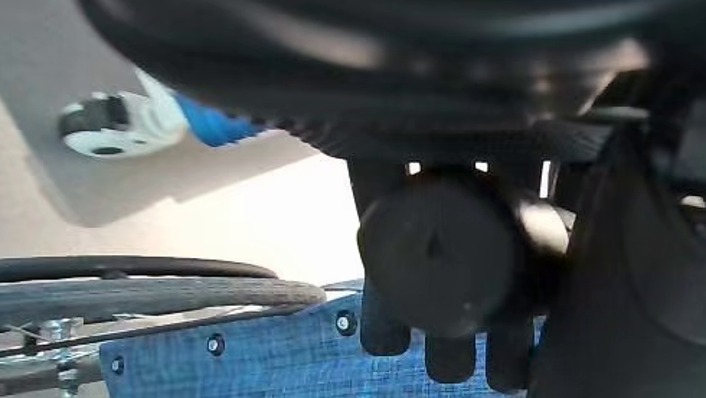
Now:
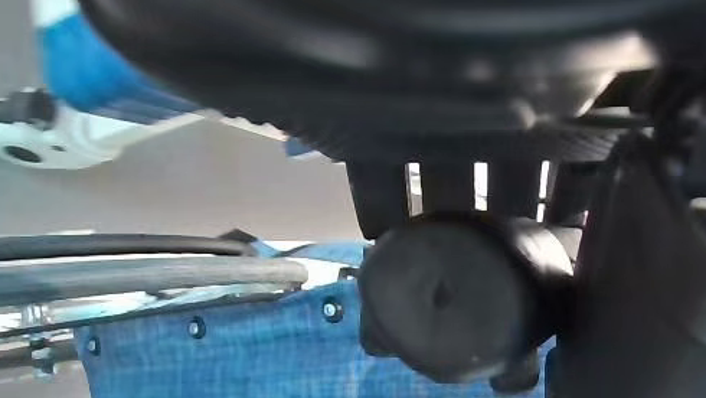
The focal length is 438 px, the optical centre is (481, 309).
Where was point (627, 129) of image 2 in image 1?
on the gripper
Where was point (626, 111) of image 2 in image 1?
on the gripper
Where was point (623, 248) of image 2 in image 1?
on the gripper
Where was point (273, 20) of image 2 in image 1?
on the gripper
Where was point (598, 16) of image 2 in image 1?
on the gripper
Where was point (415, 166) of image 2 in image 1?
on the gripper
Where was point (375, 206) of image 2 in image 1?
on the gripper
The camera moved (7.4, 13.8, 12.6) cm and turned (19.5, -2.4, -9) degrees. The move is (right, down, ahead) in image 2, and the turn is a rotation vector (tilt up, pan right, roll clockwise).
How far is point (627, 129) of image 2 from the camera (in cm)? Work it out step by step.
In image 1: it moves with the camera, so can't triangulate
Depth ~ 6.6 cm
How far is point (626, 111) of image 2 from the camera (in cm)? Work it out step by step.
In image 1: it moves with the camera, so can't triangulate
Depth ~ 6.6 cm
